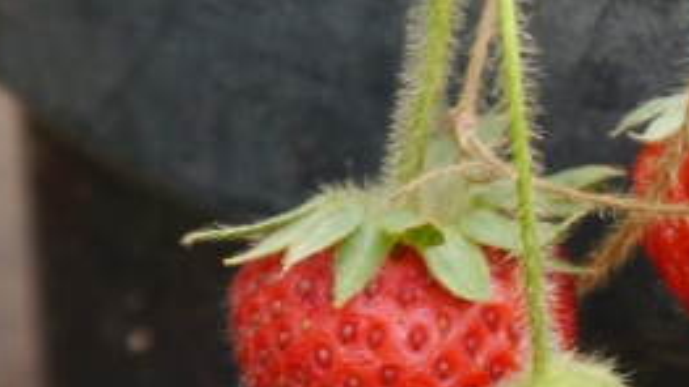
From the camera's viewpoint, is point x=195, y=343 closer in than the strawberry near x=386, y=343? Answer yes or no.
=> no
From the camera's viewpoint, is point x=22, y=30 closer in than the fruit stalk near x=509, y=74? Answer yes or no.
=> no
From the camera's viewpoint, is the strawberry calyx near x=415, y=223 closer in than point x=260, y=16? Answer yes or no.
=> yes
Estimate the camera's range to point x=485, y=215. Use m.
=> about 0.227 metres
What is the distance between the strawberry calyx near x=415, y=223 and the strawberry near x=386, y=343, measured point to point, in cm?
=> about 1.0 centimetres
